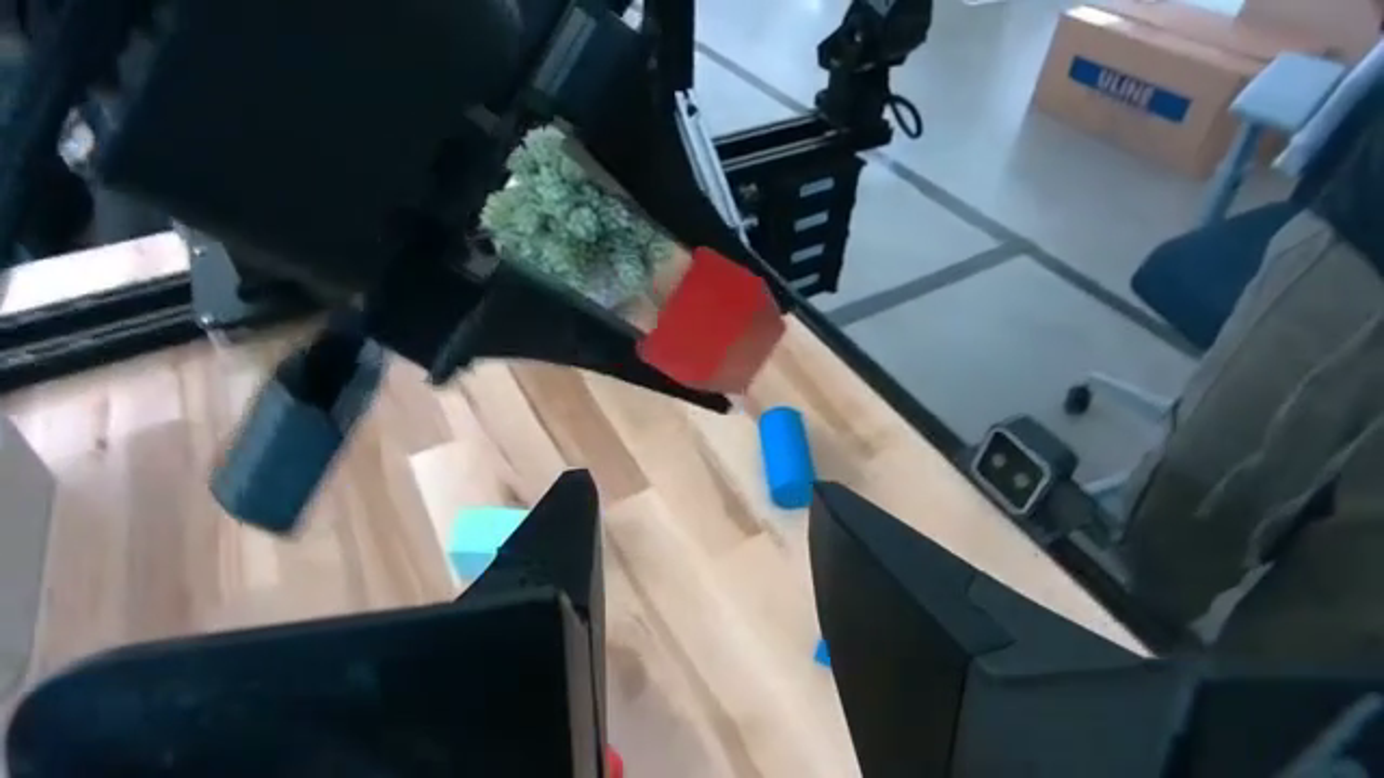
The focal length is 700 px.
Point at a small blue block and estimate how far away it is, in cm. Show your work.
Pixel: (483, 526)
Opposite edges: (452, 568), (497, 507)
Apparent size = sqrt((497 - 452)^2 + (568 - 507)^2) = 76 px
True size ≈ 4.1 cm
Depth = focal length * true size / apparent size = 700 * 4.1 / 76 = 37.8 cm
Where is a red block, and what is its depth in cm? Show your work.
Pixel: (708, 344)
Opposite edges: (684, 383), (750, 273)
Apparent size = sqrt((750 - 684)^2 + (383 - 273)^2) = 128 px
True size ≈ 2.5 cm
Depth = focal length * true size / apparent size = 700 * 2.5 / 128 = 13.7 cm
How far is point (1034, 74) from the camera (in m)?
3.379
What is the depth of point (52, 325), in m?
0.546
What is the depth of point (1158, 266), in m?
1.206
